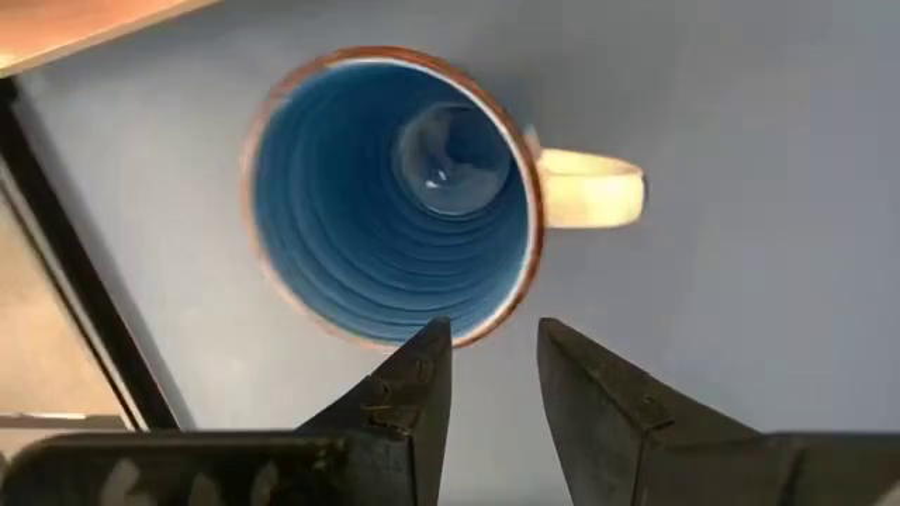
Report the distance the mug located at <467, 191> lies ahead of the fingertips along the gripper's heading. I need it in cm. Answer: Roughly 10.9 centimetres.
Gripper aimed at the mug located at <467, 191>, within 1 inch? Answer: yes
